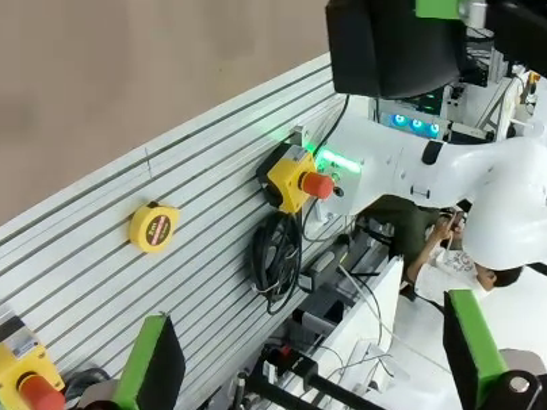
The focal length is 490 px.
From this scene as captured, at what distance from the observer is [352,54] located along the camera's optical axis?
1.014 ft

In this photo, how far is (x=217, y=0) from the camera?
0.369m

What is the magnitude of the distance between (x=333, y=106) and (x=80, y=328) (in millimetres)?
568

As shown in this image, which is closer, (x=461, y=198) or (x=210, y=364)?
(x=461, y=198)

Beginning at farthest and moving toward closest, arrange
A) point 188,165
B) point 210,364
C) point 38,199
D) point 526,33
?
point 210,364 > point 188,165 > point 38,199 > point 526,33

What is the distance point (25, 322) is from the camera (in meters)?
0.479

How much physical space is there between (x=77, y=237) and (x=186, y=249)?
18.9 centimetres

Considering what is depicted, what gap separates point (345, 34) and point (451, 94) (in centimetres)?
251.2

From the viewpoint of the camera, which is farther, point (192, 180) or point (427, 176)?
point (427, 176)

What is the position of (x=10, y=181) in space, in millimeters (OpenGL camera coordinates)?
(-165, 12, -279)

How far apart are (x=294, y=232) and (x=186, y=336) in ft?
0.844

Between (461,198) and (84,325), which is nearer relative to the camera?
(84,325)

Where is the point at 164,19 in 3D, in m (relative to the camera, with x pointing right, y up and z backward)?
(-0.080, 0.133, -0.334)

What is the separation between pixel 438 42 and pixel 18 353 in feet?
1.497

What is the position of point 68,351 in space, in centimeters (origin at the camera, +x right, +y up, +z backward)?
(-24.9, -17.8, -54.6)

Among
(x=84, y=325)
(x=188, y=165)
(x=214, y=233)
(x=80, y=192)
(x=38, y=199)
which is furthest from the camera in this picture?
(x=214, y=233)

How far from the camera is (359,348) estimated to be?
1.134 m

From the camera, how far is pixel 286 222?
824 millimetres

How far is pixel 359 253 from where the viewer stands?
1.158 metres

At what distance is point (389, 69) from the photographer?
12.02 inches

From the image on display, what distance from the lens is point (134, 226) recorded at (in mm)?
561

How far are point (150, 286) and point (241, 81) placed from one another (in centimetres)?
32.7

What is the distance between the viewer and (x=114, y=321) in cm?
59.9
